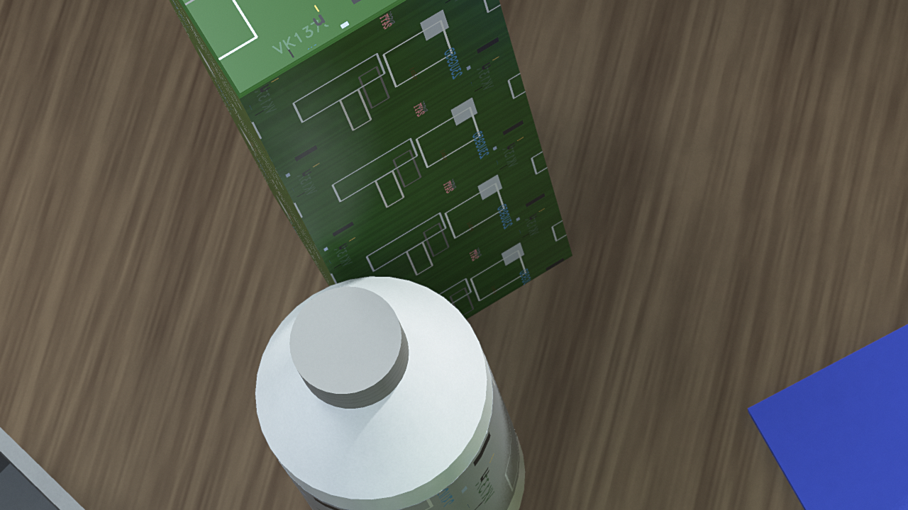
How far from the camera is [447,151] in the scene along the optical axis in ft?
2.577

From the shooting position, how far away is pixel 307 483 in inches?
31.02

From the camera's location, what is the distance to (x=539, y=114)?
0.917 meters

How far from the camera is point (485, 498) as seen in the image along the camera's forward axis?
830 millimetres

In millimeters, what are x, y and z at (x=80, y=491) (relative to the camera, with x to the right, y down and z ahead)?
(-116, 74, 894)

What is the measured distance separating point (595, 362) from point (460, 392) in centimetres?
11.1

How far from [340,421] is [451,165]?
79mm

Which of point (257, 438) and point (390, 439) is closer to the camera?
point (390, 439)

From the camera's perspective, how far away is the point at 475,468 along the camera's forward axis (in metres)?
0.805

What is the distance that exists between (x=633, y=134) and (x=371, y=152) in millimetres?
170

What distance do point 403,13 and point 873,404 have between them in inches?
9.28

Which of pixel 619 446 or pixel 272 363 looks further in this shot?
pixel 619 446

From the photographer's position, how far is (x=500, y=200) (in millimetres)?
832

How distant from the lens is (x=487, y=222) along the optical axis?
0.841 m

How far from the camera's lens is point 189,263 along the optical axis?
91.6cm

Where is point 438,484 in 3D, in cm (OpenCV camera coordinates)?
(-0.4, 6.3, 79.1)
